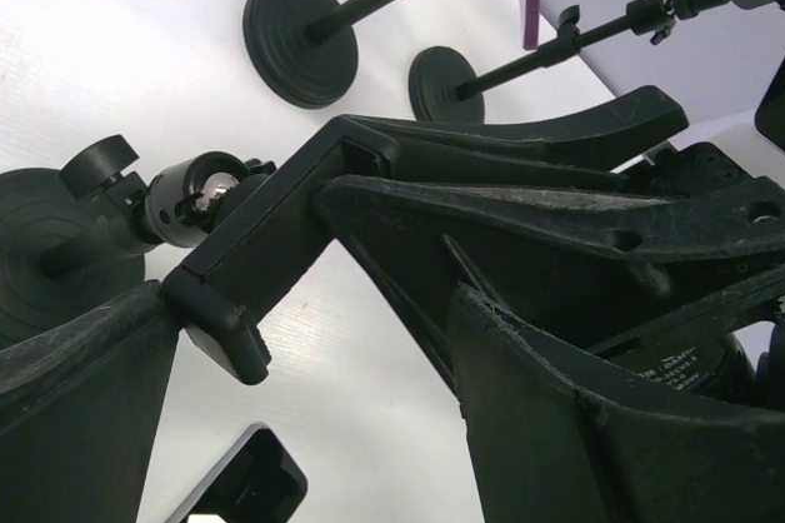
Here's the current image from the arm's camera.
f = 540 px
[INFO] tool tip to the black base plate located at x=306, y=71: 13 in
